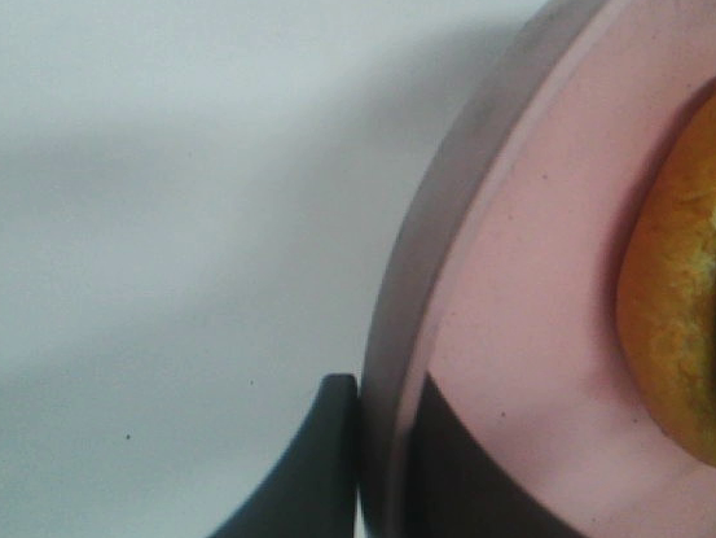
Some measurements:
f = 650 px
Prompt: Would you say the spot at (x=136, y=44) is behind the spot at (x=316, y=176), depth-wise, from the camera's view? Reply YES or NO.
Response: NO

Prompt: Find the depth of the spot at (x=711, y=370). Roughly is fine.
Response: 13 cm

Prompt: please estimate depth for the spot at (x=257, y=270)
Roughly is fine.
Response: 23 cm

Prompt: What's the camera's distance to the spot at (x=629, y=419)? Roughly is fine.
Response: 15 cm

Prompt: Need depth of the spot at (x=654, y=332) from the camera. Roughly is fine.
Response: 14 cm

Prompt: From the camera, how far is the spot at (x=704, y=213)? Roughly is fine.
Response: 13 cm

